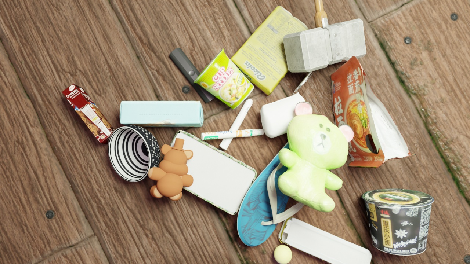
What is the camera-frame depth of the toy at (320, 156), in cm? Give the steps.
Edge pixels: (327, 117), (297, 201)
Actual span parallel to the image plane ≈ 18.0 cm
Span in the image = √((327 - 297)² + (201 - 117)²) = 89 px
Focal length ≈ 340 px
Depth = focal length · actual span / span in the image = 340 · 18.0 / 89 = 68.8 cm
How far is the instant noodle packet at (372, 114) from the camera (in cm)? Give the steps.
Edge pixels: (335, 71), (382, 163)
Actual span parallel to the image plane ≈ 22.1 cm
Span in the image = √((382 - 335)² + (163 - 71)²) = 103 px
Depth = focal length · actual span / span in the image = 340 · 22.1 / 103 = 73.0 cm
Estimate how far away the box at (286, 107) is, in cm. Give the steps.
Edge pixels: (260, 110), (311, 73)
Actual span parallel to the image plane ≈ 14.3 cm
Span in the image = √((311 - 260)² + (110 - 73)²) = 63 px
Depth = focal length · actual span / span in the image = 340 · 14.3 / 63 = 77.2 cm
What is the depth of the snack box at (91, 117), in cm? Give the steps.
Edge pixels: (68, 86), (108, 138)
Actual span parallel to the image plane ≈ 14.6 cm
Span in the image = √((108 - 68)² + (138 - 86)²) = 66 px
Depth = focal length · actual span / span in the image = 340 · 14.6 / 66 = 75.2 cm
